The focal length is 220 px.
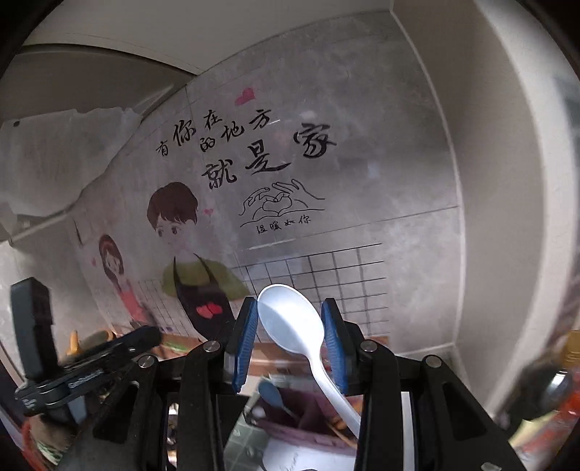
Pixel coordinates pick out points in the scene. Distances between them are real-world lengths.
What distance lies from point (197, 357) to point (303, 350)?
6.9 centimetres

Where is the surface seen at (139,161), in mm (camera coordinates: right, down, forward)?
(-348, -197, 405)

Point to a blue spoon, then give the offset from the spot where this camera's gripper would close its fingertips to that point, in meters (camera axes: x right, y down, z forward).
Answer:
(272, 393), offset (-0.032, 0.234, 0.215)

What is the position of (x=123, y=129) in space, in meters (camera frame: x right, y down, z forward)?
(-0.380, -0.268, 0.351)

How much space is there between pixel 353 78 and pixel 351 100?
0.131ft

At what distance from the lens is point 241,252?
15.90 inches

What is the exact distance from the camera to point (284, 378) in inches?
18.90

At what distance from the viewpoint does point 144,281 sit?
1.783 feet

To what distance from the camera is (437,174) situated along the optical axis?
26.4cm

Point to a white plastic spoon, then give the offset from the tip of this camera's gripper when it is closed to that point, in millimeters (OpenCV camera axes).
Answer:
(290, 319), offset (0, 8, 2)

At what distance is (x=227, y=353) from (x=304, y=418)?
0.337m

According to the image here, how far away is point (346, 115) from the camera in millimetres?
275

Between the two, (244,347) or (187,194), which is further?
(187,194)

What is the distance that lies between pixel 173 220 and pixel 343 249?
34.7cm

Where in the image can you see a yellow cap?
[571, 348]

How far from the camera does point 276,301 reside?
0.448 ft

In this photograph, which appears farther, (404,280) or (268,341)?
(268,341)

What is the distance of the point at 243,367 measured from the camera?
7.8 centimetres

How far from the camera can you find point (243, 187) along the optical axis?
35.8cm

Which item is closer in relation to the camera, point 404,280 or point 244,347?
point 244,347
